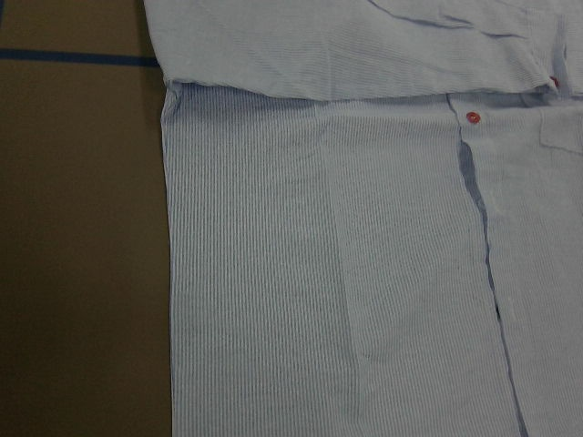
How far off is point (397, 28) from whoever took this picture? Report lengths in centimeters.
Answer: 43.4 cm.
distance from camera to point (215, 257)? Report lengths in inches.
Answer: 12.8 in.
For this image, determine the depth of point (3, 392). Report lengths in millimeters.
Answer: 279 mm.
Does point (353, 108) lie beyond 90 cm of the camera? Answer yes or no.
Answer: No.
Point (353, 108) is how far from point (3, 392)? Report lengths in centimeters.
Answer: 34.7 cm.
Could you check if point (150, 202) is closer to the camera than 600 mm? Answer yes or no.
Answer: Yes.
